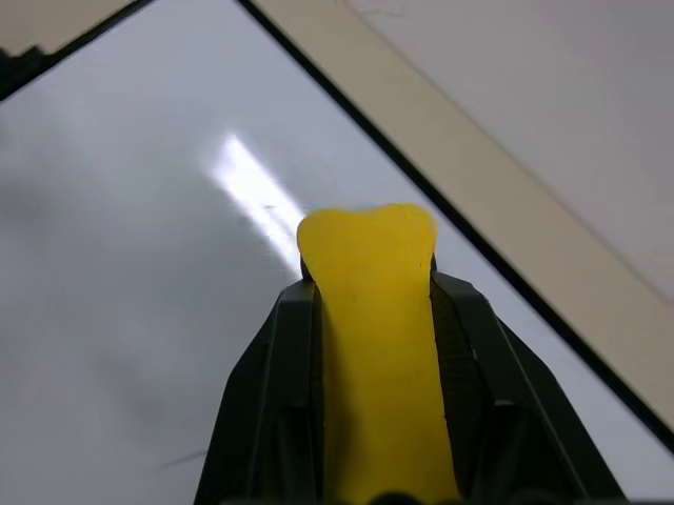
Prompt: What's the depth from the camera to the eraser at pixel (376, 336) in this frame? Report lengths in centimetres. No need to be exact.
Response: 9 cm, roughly.

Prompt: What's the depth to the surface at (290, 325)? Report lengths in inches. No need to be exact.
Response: It's 3 in away.

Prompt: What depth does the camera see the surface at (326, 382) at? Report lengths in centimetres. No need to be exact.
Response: It's roughly 8 cm from the lens.

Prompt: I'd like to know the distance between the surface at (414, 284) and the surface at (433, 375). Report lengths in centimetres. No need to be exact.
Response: I'd say 2 cm.

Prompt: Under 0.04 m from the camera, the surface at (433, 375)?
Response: no

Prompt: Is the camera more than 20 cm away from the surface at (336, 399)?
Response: no

